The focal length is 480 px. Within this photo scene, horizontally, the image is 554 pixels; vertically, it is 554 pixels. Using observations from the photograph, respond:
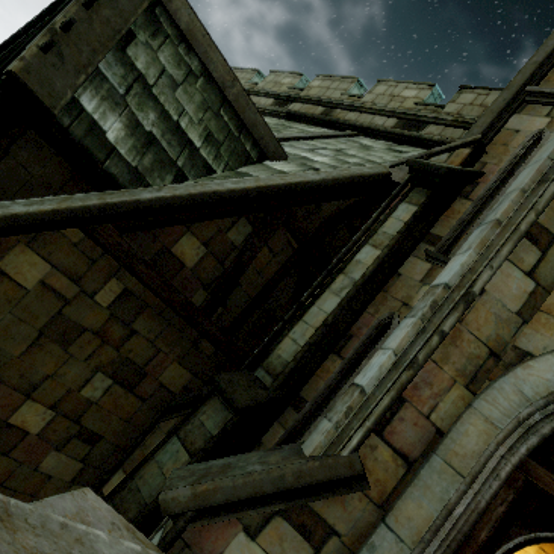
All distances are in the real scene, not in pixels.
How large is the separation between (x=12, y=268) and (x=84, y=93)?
8.62 feet

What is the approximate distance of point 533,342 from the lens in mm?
4954

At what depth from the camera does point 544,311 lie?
507 centimetres

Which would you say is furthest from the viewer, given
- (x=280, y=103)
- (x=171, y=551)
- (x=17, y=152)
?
(x=280, y=103)

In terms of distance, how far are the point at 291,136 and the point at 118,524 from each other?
10.7 m

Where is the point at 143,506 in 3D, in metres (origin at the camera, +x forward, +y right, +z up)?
(7.06, -1.90, -3.17)

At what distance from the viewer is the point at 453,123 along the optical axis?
1242 centimetres

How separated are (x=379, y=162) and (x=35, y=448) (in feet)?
28.2

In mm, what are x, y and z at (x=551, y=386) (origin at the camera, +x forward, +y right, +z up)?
(4623, 2430, -943)

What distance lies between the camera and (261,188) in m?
7.76

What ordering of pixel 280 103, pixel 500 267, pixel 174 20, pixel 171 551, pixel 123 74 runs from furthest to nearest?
pixel 280 103
pixel 174 20
pixel 123 74
pixel 500 267
pixel 171 551

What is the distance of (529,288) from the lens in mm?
5128

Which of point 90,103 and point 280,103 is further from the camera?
point 280,103

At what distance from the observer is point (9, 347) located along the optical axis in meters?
6.56

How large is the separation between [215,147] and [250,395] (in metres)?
4.49

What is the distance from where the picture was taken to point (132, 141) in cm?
722

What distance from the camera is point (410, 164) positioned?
853cm

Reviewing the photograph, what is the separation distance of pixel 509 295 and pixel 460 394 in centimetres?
111

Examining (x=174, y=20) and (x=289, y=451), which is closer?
(x=289, y=451)

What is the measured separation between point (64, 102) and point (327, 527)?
5822 millimetres

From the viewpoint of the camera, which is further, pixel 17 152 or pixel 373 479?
pixel 17 152

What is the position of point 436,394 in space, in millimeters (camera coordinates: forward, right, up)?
(4907, 1513, -1091)

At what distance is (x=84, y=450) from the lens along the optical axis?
8.00 metres
